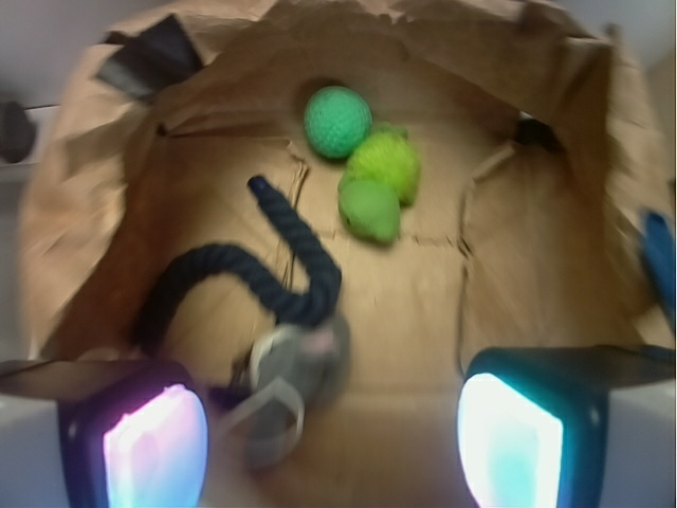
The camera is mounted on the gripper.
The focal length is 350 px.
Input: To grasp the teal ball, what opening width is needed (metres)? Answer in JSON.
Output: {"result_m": 0.04}
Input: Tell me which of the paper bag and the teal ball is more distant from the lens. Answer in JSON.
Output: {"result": "teal ball"}
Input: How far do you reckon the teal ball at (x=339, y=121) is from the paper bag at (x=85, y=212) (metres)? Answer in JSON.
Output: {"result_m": 0.14}
